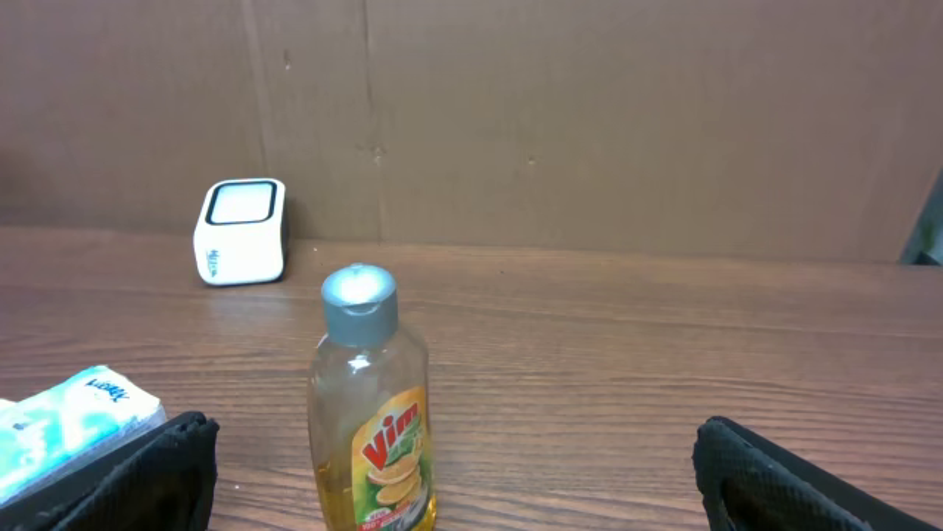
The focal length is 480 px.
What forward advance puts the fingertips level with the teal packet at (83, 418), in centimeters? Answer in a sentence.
In the gripper's forward direction, the gap from the tips to the teal packet at (83, 418) measures 8.1 cm.

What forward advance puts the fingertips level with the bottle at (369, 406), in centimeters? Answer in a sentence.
In the gripper's forward direction, the gap from the tips to the bottle at (369, 406) measures 8.9 cm.

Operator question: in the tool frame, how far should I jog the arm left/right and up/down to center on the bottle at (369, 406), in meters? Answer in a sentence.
The alignment correction needed for the bottle at (369, 406) in the end effector's frame is 0.043 m left and 0.071 m down.

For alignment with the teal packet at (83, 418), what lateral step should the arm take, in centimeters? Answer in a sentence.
Lining my fingers up with the teal packet at (83, 418) takes a sideways move of 16.2 cm left.

